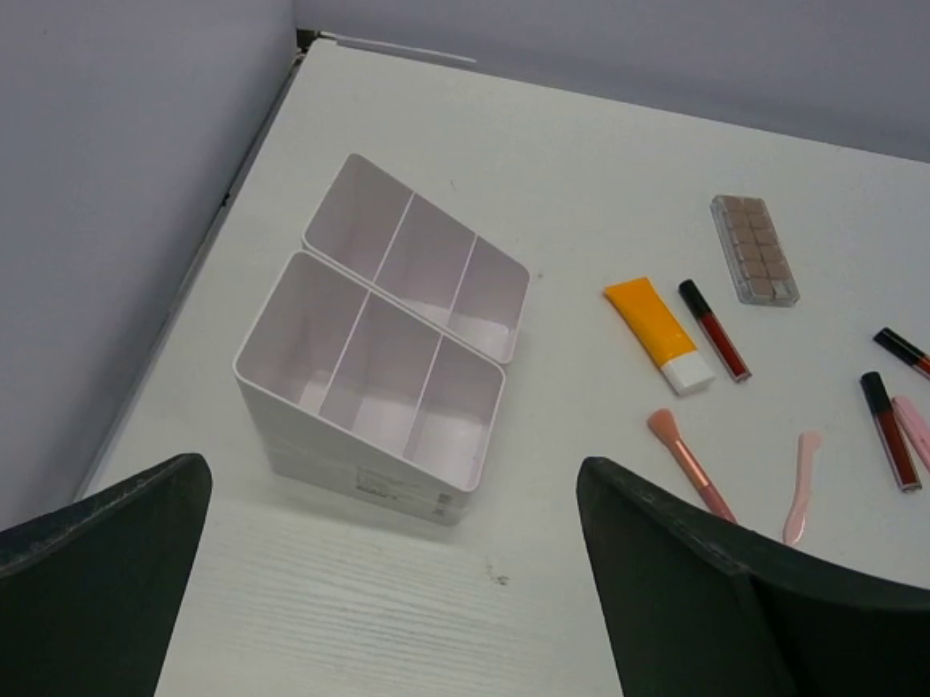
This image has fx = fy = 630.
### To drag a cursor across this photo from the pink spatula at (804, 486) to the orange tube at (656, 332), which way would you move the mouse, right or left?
left

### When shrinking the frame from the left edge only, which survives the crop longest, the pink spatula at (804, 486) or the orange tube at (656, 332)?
the pink spatula

